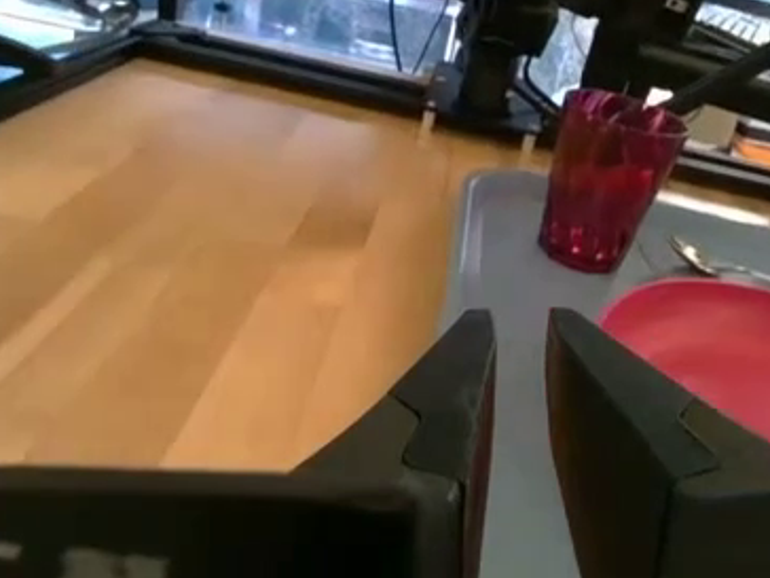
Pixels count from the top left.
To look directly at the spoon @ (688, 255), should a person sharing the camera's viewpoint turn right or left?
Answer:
right
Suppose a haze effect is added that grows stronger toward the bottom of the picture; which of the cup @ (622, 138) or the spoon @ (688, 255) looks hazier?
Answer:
the spoon
